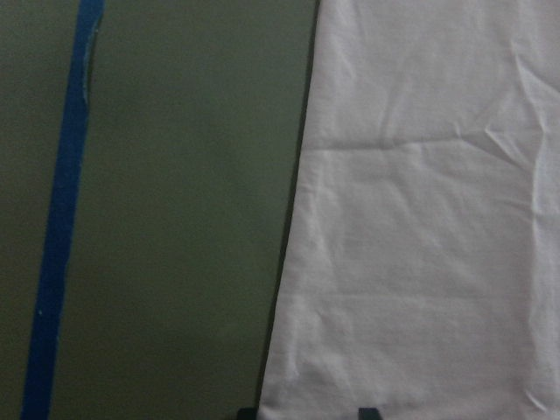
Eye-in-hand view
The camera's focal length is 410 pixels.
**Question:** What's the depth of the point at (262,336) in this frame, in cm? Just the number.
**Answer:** 16.7

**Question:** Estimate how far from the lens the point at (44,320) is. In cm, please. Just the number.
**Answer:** 15.9

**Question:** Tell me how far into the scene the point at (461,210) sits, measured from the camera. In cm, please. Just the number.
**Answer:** 17.6

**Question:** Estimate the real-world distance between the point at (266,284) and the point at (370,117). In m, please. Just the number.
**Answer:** 0.085

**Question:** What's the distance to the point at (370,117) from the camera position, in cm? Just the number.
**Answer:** 17.7

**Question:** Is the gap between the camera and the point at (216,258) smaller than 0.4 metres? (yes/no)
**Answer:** yes

